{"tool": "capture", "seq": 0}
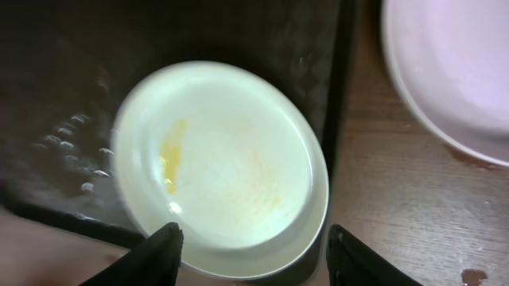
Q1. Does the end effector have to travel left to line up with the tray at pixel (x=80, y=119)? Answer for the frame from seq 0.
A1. Yep.

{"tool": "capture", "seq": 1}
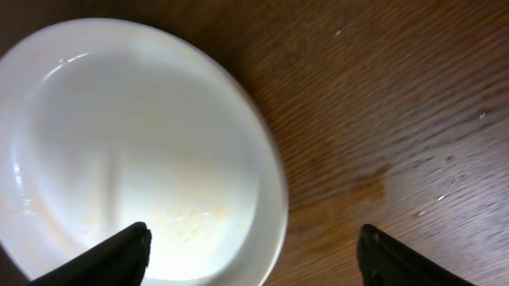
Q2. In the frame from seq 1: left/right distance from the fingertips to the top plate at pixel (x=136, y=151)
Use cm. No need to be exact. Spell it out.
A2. Left by eight centimetres.

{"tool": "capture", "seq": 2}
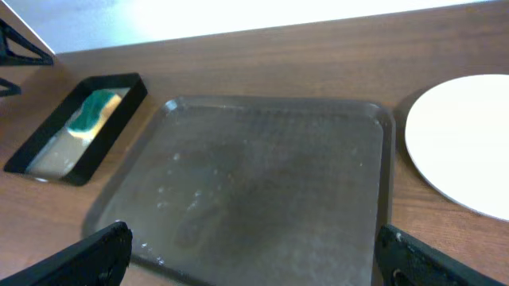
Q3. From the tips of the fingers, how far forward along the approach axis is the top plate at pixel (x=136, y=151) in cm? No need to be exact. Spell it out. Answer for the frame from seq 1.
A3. Eight centimetres.

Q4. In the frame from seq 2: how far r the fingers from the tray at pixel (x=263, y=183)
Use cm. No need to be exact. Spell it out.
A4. Twenty-six centimetres.

